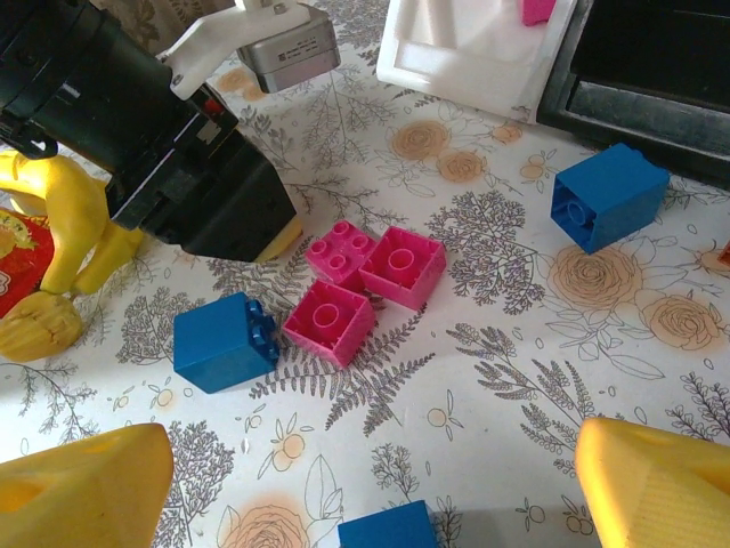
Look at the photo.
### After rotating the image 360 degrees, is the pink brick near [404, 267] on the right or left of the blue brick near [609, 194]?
left

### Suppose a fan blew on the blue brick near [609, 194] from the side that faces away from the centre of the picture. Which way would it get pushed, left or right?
left

